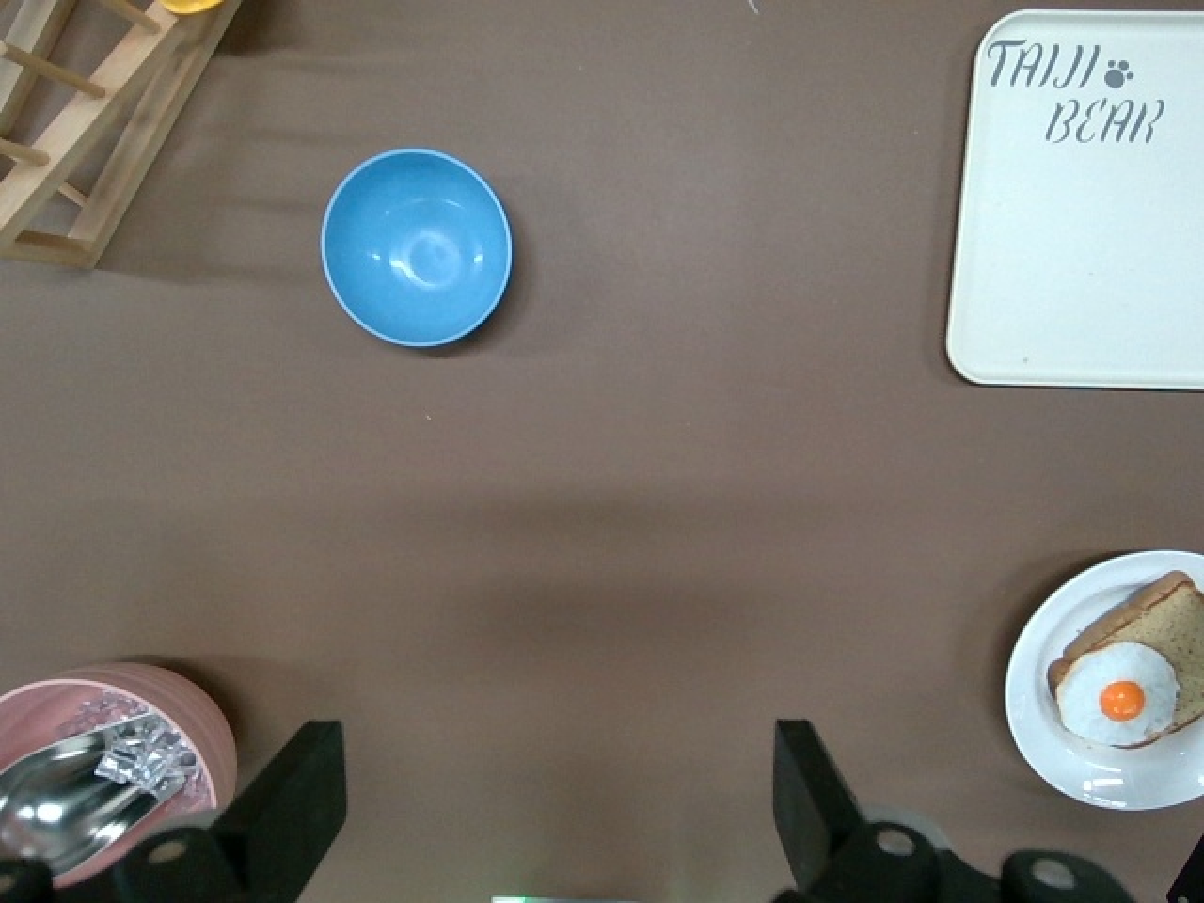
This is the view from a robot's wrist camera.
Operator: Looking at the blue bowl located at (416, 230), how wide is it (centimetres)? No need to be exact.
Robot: 13 cm
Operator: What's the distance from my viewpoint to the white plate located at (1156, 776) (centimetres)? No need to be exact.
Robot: 59 cm
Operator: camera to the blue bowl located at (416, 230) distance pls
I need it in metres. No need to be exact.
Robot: 0.54 m
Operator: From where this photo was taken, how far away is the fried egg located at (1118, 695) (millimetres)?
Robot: 572 mm
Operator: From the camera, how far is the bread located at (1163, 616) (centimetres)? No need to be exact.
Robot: 56 cm
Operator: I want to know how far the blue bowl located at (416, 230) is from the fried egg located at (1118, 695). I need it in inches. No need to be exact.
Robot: 26 in
